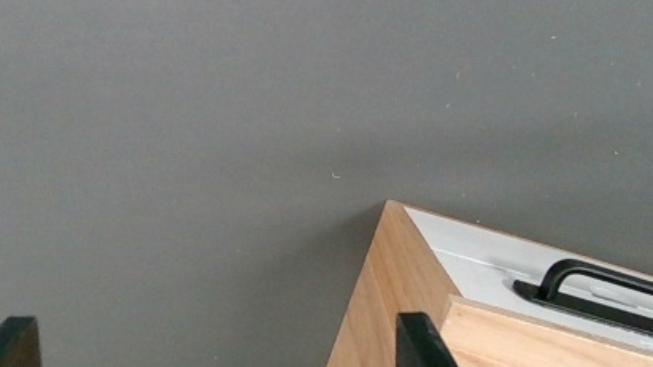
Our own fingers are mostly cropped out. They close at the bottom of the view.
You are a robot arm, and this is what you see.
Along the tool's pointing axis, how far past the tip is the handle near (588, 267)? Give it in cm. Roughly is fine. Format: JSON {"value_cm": 27}
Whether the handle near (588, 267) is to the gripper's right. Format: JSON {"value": true}
